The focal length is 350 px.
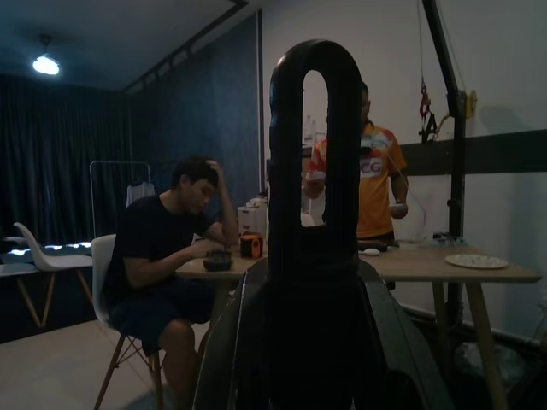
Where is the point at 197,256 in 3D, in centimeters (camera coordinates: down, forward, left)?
(22.0, 137.2, 30.5)

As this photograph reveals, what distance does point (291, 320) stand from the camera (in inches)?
3.12

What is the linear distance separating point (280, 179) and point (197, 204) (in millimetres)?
1447

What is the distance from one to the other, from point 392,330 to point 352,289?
13mm

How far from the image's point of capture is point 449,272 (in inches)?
42.87

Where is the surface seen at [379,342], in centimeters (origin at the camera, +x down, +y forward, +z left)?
(2.8, 6.8, -2.1)

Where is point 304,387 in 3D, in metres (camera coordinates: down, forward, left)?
(0.045, 0.083, -0.007)

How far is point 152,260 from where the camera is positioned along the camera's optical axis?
1405 millimetres

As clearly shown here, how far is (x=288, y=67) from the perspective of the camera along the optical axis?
73 mm

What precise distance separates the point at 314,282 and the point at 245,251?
1.265 metres

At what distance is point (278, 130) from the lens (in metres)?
0.074

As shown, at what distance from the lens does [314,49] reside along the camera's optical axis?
0.242 feet

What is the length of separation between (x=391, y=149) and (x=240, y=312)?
1.733m

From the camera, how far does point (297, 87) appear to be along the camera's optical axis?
74mm

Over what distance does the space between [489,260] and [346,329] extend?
131.2cm

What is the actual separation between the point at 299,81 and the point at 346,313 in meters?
0.053

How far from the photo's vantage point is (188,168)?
4.780 feet

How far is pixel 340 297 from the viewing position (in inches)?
3.12
